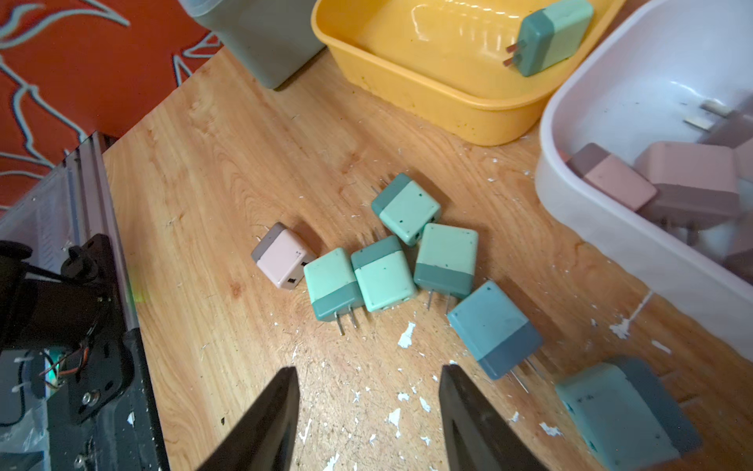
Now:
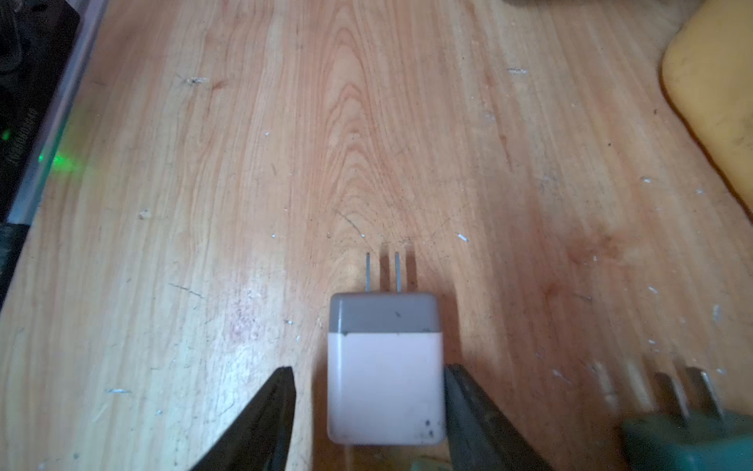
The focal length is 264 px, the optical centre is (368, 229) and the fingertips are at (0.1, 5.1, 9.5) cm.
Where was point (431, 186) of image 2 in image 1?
[282, 187]
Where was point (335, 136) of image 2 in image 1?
[236, 198]
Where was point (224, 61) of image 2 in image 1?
[178, 205]
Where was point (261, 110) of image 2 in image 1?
[203, 211]
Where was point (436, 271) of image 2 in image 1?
[297, 216]
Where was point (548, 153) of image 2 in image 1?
[320, 140]
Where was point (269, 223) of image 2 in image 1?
[228, 250]
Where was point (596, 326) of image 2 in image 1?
[360, 189]
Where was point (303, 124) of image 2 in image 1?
[222, 204]
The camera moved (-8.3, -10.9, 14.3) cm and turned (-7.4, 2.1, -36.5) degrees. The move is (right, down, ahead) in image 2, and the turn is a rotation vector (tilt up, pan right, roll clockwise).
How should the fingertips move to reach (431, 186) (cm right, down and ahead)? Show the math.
Same point in image 1: (282, 187)
Lens distortion: small
With the camera's turn undone = (282, 187) rotated by (7.4, -2.1, 36.5) degrees = (323, 104)
Parallax in x = 323 - 431 = -108 px
Pixels from centre = 323 - 368 = -45 px
Depth = (focal length * move right - pixels from centre * move ahead) / parallax = (264 * (-8.3) - (-45) * 14.3) / (-108) = (-2191.2 - (-643.5)) / (-108) = -1547.7 / (-108) = 14.3 cm
Right of the camera: about 3.5 cm
Down from the camera: about -2.2 cm
Offset = (right, down, depth) - fingertips = (3.5, -2.2, 14.3) - (0.1, 5.1, 9.5) = (3.4, -7.3, 4.8) cm
If I closed now, would that point be between the fingertips? no
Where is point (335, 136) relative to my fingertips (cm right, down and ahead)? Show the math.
Same point in image 1: (236, 198)
Lens distortion: small
With the camera's turn undone = (236, 198) rotated by (7.4, -2.1, 36.5) degrees = (277, 83)
Parallax in x = 277 - 335 = -58 px
Pixels from centre = 277 - 368 = -91 px
Depth = (focal length * move right - pixels from centre * move ahead) / parallax = (264 * (-8.3) - (-91) * 14.3) / (-58) = (-2191.2 - (-1301.3)) / (-58) = -889.9 / (-58) = 15.3 cm
Right of the camera: about -1.9 cm
Down from the camera: about -5.0 cm
Offset = (right, down, depth) - fingertips = (-1.9, -5.0, 15.3) - (0.1, 5.1, 9.5) = (-2.0, -10.1, 5.8) cm
If I closed now, would that point be between the fingertips? no
